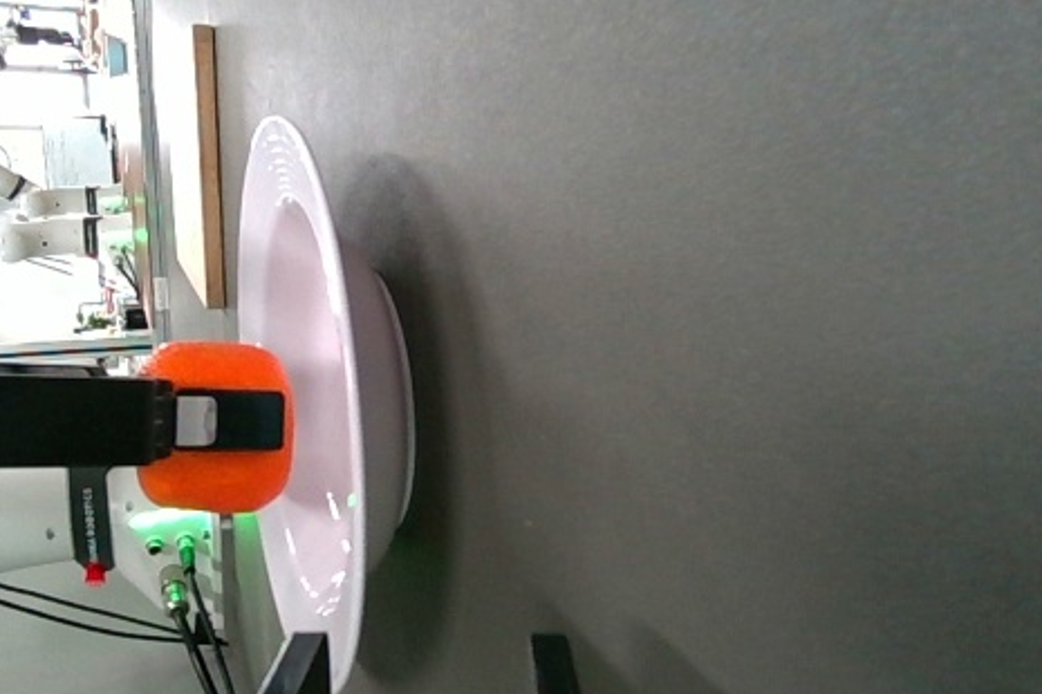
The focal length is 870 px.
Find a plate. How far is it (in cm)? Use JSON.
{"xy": [355, 386], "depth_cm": 23.0}
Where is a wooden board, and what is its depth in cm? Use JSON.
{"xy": [200, 227], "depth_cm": 75.9}
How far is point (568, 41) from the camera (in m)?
0.185
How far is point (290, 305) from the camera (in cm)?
38.6
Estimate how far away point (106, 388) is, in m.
0.301
